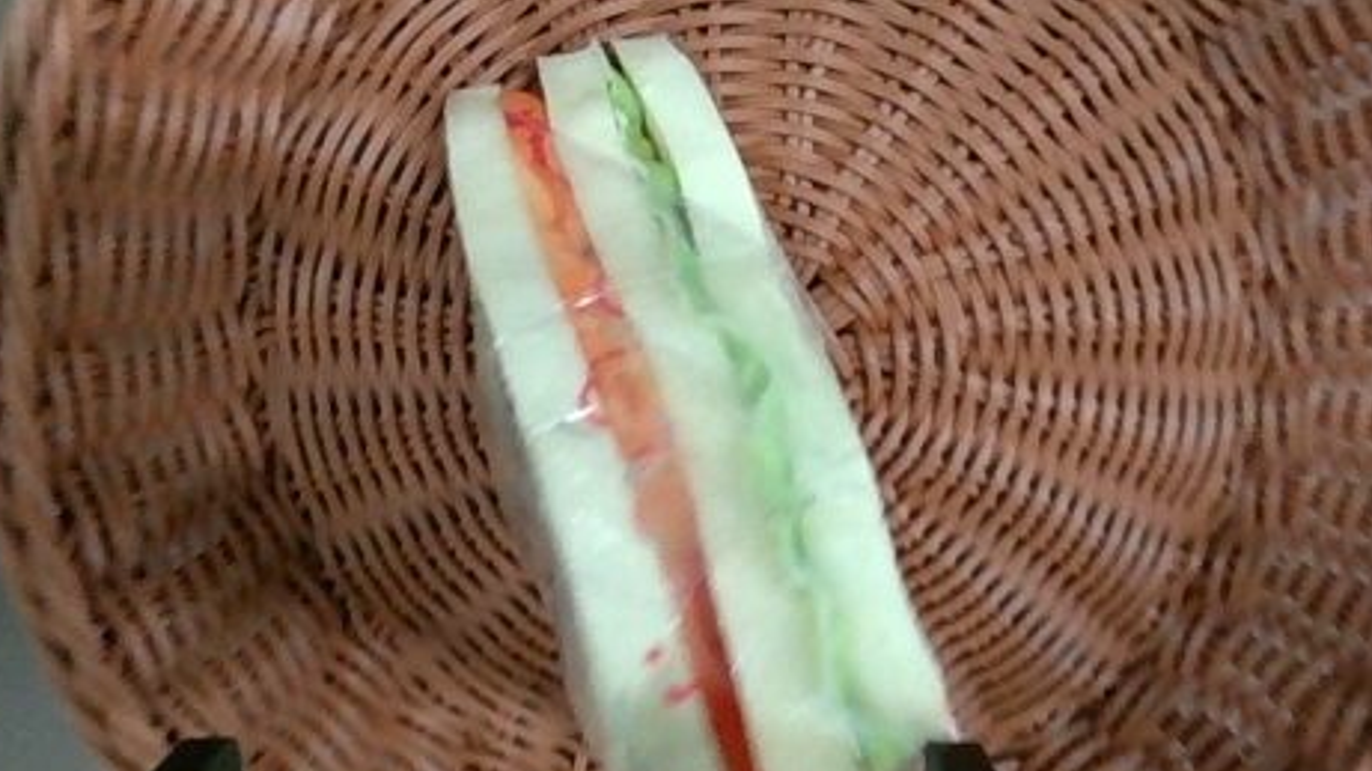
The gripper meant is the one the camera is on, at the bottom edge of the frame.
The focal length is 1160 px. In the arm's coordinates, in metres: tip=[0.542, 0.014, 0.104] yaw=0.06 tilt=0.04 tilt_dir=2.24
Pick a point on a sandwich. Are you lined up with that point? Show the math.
Sandwich: pixel (688, 468)
Where the gripper would land: (592, 760)
Offset right in the image ≈ 0.014 m
Offset up in the image ≈ 0.041 m
Image right, in the arm's axes = (cos(yaw), sin(yaw)) = (cos(0.06), sin(0.06)) = (0.998, 0.060)
Image up, in the arm's axes = (-sin(yaw), cos(yaw)) = (-0.060, 0.998)
Move = offset right × image right + offset up × image up = 0.014 × (0.998, 0.060) + 0.041 × (-0.060, 0.998) = (0.012, 0.042) m
Target = tip + move = (0.542, 0.014) + (0.012, 0.042) = (0.554, 0.056) m
Distance to move = √(0.012² + 0.042²) = 0.044 m
Lined up (within 0.02 m)? 0.044 ≥ 0.02, so no
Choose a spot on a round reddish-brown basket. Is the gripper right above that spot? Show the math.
Round reddish-brown basket: pixel (1120, 108)
Where the gripper would land: (592, 760)
Offset right in the image ≈ 0.103 m
Offset up in the image ≈ 0.098 m
Image right, in the arm's axes = (cos(yaw), sin(yaw)) = (cos(0.06), sin(0.06)) = (0.998, 0.060)
Image up, in the arm's axes = (-sin(yaw), cos(yaw)) = (-0.060, 0.998)
Move = offset right × image right + offset up × image up = 0.103 × (0.998, 0.060) + 0.098 × (-0.060, 0.998) = (0.097, 0.104) m
Target = tip + move = (0.542, 0.014) + (0.097, 0.104) = (0.639, 0.118) m
Distance to move = √(0.097² + 0.104²) = 0.142 m
Lined up (within 0.02 m)? 0.142 ≥ 0.02, so no
